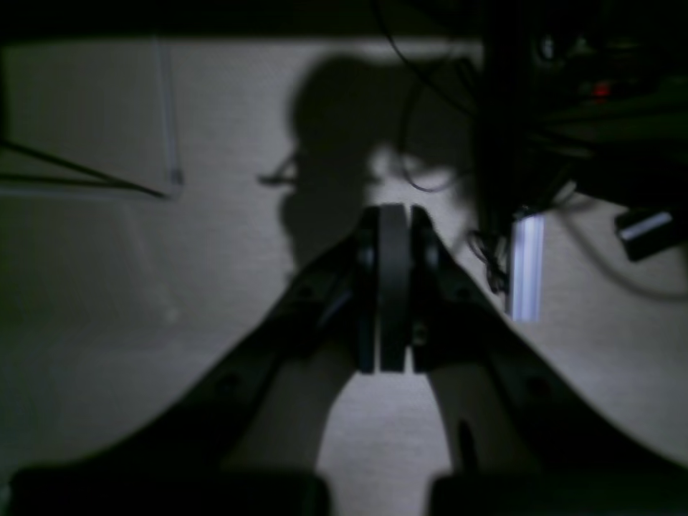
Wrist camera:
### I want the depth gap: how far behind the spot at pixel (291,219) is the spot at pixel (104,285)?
4 cm

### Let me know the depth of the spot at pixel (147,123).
26 cm

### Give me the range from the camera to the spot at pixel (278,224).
26 cm

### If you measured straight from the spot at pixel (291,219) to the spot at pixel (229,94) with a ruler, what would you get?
8 cm

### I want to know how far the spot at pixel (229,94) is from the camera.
24 cm

